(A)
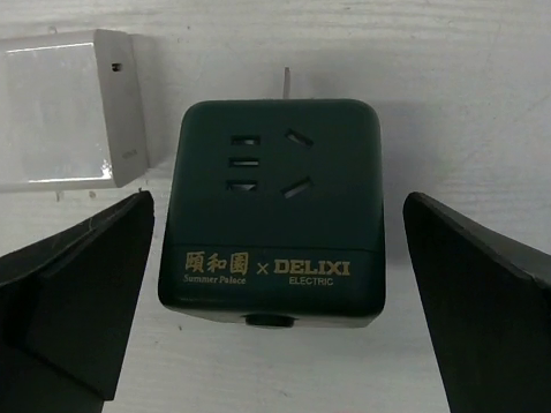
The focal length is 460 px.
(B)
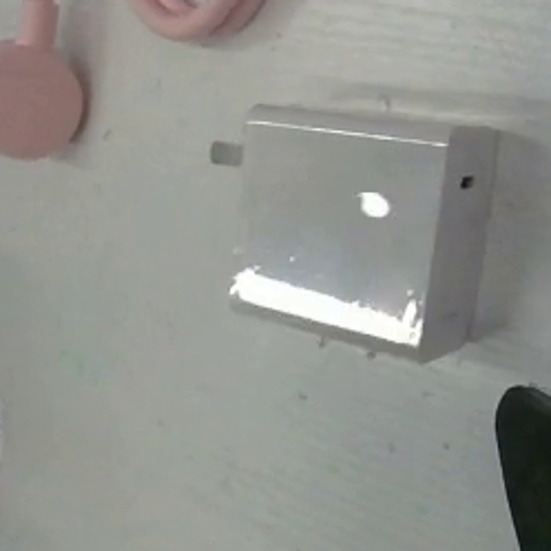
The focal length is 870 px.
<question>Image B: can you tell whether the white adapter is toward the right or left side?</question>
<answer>Right.</answer>
